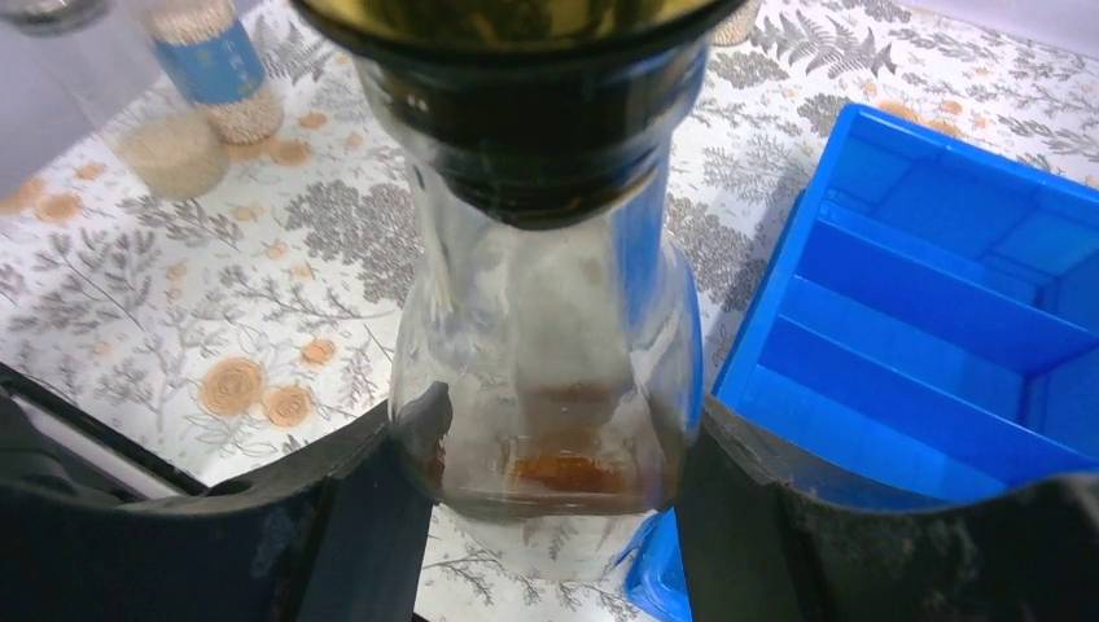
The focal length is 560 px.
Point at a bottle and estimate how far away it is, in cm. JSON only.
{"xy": [90, 44], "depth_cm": 32.3}
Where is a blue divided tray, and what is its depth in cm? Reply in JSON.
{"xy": [967, 242], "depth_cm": 40.4}
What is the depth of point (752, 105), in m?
0.496
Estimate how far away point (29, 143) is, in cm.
45.5
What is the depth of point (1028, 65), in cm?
53.7
